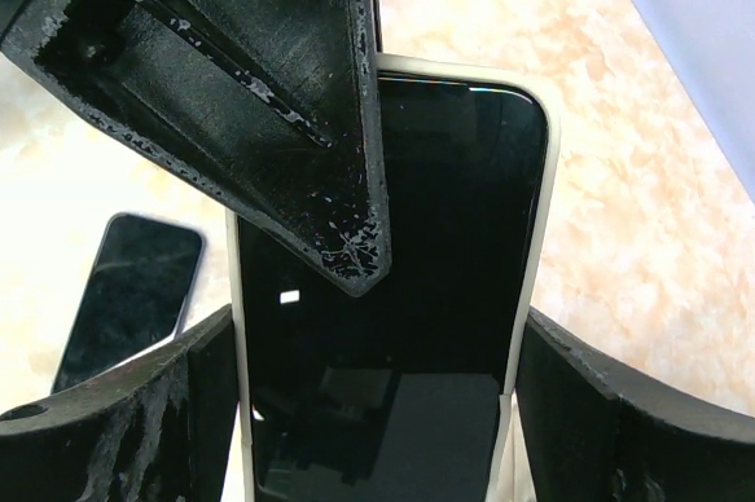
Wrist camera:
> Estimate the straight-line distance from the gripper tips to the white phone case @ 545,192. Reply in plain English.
Distance from the fingertips to the white phone case @ 545,192: 6.0 cm.
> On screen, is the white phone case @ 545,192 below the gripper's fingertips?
No.
